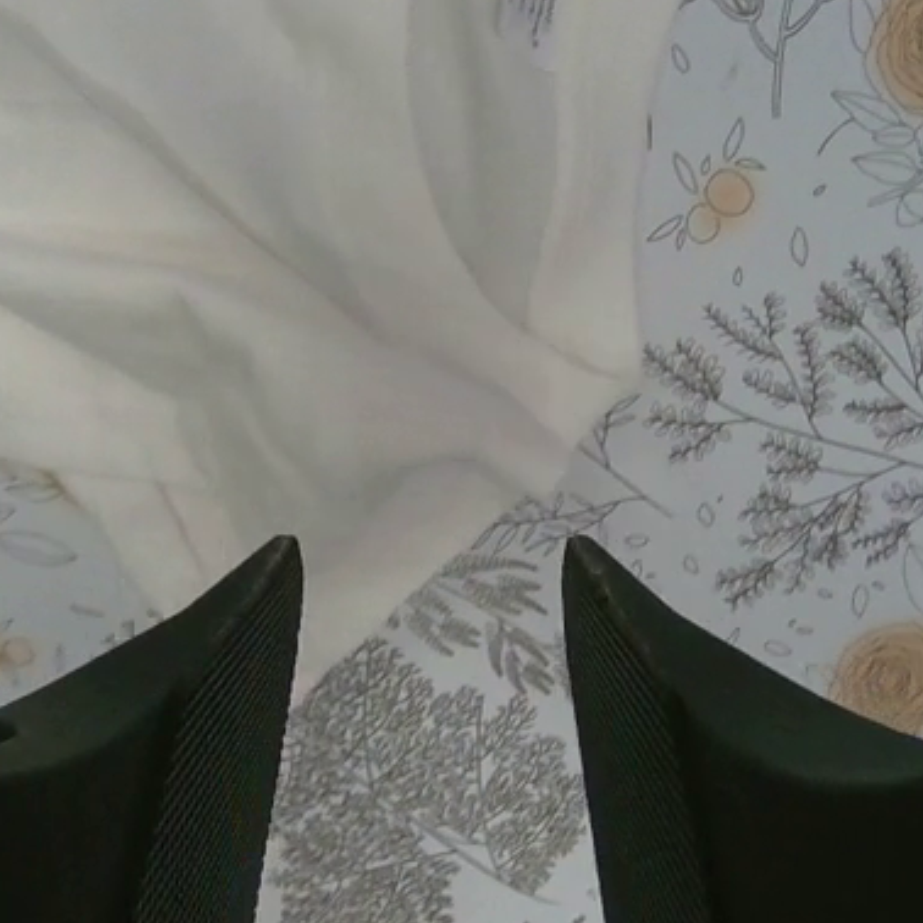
the white cloth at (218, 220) horizontal offset from tool tip: 53 mm left
TCP to the white cloth along tool axis: 111 mm
